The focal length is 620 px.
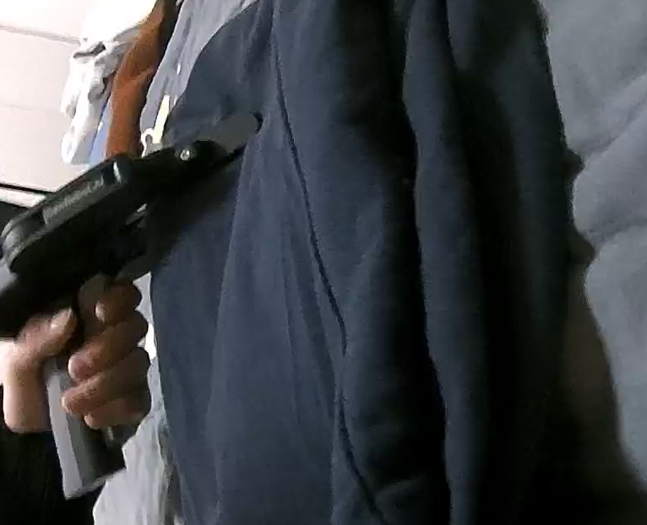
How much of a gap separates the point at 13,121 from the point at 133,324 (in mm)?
2236

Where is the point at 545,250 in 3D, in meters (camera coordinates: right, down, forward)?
(0.045, -0.003, 0.122)

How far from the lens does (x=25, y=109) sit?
87.65 inches

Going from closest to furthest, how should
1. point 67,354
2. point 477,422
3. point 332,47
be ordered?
point 477,422 < point 332,47 < point 67,354

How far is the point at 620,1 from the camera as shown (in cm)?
13.4

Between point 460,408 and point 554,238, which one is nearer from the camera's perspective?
point 460,408

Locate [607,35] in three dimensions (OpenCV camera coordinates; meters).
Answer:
(0.066, -0.058, 0.135)

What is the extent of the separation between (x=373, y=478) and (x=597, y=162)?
0.284 ft

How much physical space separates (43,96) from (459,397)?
2571mm

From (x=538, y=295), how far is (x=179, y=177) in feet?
0.746

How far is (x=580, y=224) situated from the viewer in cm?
13.2

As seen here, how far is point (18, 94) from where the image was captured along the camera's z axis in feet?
7.345

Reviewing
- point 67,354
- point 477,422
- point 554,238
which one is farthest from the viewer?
point 67,354

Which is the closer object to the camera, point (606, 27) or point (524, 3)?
point (606, 27)

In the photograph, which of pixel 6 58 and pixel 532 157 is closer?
pixel 532 157

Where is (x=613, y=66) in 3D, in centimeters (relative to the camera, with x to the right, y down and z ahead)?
(6.6, -4.9, 13.2)

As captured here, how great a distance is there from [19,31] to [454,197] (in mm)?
2785

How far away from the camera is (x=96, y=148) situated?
1240mm

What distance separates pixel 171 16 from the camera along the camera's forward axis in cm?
96.1

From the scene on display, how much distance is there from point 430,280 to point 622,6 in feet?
0.292

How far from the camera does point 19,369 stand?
311mm

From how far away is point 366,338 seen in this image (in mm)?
107

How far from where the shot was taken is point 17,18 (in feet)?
7.532
